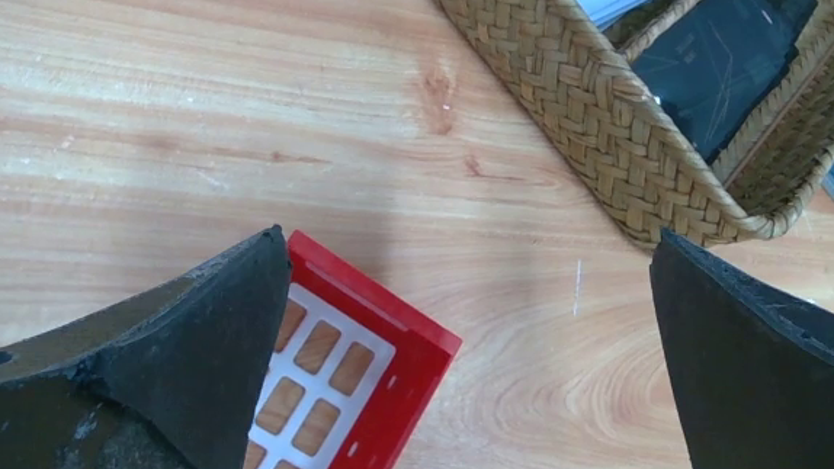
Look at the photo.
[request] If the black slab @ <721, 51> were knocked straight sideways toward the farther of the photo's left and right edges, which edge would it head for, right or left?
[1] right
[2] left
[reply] 2
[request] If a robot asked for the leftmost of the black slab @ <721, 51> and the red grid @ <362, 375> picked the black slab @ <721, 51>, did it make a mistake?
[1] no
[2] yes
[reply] 2
